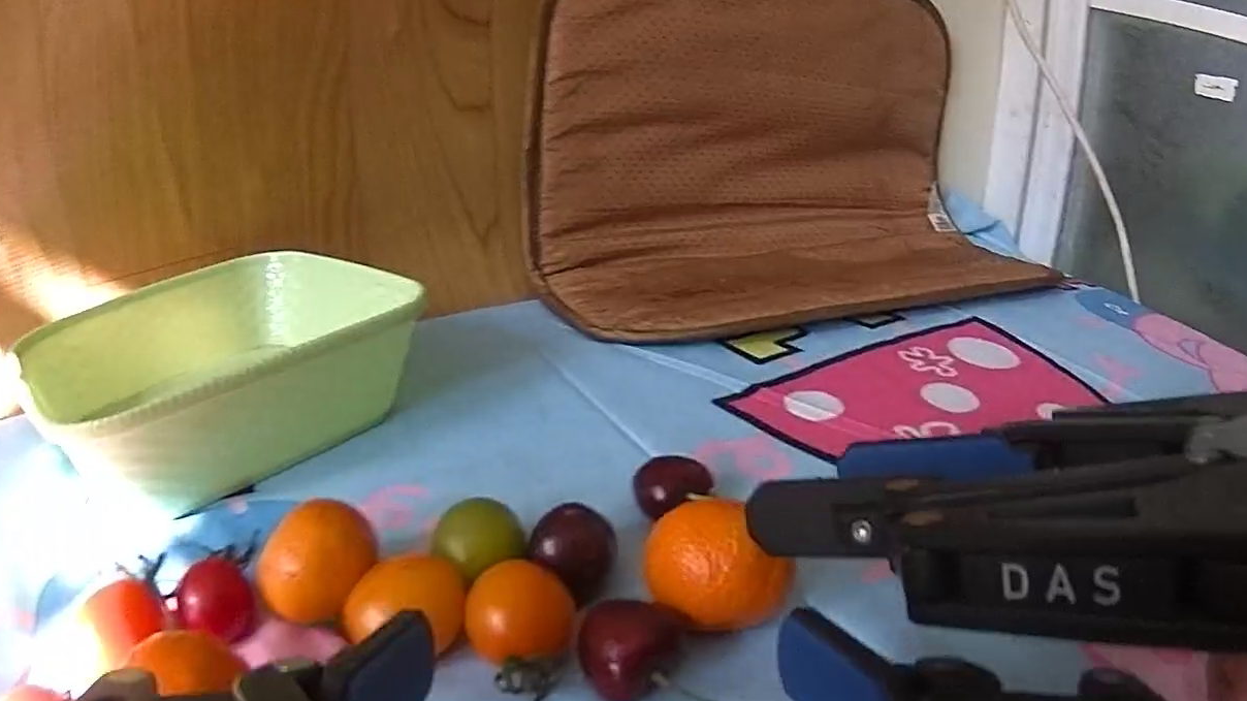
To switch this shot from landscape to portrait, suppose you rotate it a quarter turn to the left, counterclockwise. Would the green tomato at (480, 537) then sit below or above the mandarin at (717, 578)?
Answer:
below
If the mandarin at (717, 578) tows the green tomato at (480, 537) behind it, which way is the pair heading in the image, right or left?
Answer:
right
